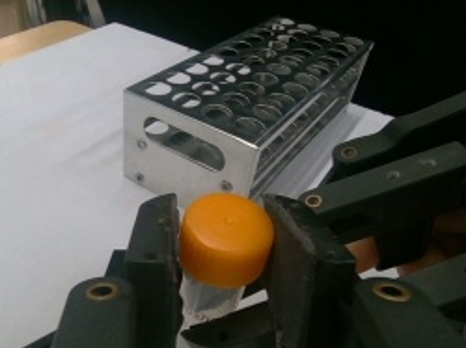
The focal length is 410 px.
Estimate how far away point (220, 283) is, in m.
0.10
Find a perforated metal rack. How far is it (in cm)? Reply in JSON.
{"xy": [226, 114], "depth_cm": 26.0}
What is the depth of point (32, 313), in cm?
22.6
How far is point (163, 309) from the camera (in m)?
0.08
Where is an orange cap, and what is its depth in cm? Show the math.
Location: (226, 237)
Opposite edges: (181, 227), (267, 252)
Span in the image = sqrt((267 - 181)^2 + (252 - 227)^2) = 90 px
Actual span: about 2.1 cm
Distance = focal length * actual span / span in the image = 410 * 2.1 / 90 = 9.6 cm
